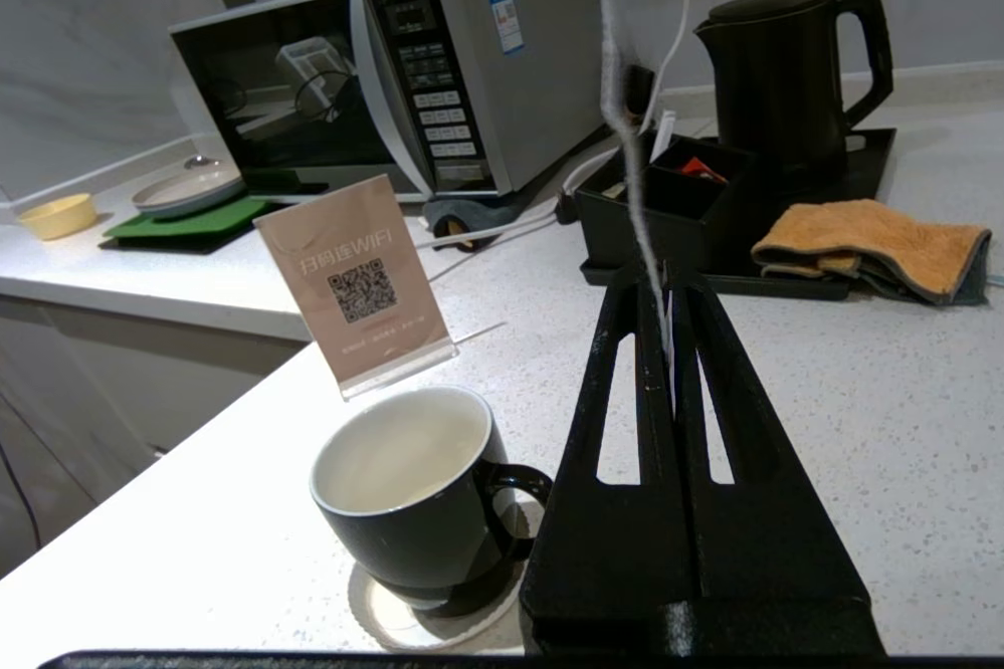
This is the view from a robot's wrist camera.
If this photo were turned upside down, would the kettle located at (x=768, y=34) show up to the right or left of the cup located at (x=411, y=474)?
left
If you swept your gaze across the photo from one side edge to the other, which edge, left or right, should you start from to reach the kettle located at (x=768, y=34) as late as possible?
left
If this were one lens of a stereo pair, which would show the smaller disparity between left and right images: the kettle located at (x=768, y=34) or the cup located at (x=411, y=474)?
the kettle
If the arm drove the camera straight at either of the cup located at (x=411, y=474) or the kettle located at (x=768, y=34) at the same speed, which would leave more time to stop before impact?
the kettle
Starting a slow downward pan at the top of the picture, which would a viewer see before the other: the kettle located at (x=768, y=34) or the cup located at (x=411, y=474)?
the kettle
